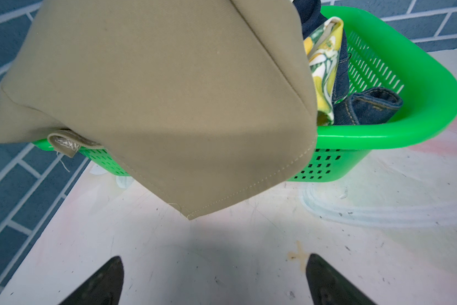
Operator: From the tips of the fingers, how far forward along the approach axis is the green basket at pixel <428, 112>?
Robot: 2 inches ahead.
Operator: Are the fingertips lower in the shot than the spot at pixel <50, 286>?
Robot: No.
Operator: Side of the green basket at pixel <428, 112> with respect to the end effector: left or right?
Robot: Confirmed: right.
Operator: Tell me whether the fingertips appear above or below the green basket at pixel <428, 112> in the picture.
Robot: The fingertips appear below the green basket at pixel <428, 112> in the picture.
